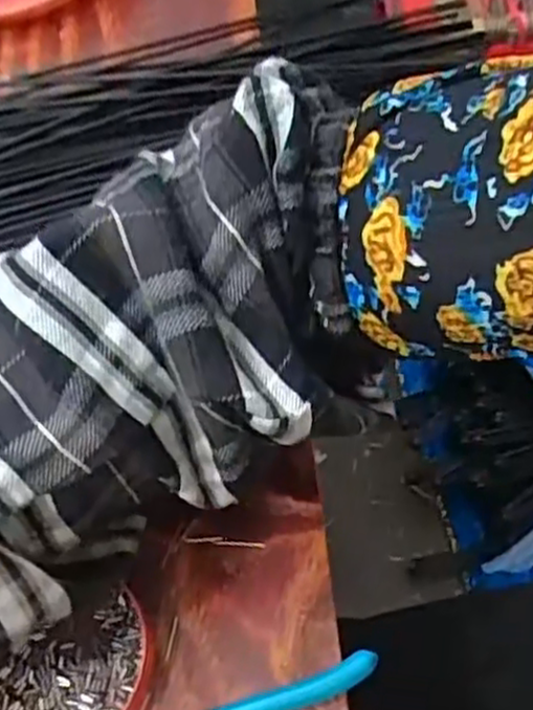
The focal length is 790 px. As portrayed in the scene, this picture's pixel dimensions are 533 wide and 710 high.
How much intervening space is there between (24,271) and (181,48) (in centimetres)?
26.7

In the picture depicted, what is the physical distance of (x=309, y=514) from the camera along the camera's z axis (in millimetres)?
327

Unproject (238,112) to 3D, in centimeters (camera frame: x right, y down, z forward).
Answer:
(-0.7, -6.6, 23.2)

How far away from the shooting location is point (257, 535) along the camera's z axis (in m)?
0.326

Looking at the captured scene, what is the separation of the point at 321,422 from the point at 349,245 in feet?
0.172

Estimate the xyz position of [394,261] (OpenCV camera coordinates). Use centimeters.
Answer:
(3.5, -2.5, 21.8)

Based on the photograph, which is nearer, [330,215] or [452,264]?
[452,264]

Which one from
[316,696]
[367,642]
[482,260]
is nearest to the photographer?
[482,260]

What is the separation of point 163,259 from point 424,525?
942 mm

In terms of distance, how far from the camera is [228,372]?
0.727 ft

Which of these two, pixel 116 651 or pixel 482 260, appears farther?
pixel 116 651

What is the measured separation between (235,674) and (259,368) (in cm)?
13.5

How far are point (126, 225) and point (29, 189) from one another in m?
0.214

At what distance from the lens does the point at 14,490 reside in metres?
0.230

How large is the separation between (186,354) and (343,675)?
0.141 m

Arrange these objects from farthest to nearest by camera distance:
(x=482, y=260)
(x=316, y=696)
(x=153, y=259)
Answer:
1. (x=316, y=696)
2. (x=153, y=259)
3. (x=482, y=260)

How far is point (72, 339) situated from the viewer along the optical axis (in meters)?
0.229

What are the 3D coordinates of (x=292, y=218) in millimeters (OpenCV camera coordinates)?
(8, -38, 232)

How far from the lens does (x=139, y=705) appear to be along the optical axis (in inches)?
11.46

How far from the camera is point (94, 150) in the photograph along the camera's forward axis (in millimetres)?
434

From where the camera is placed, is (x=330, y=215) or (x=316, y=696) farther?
(x=316, y=696)

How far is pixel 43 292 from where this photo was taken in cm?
22.9

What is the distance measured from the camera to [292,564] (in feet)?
1.034
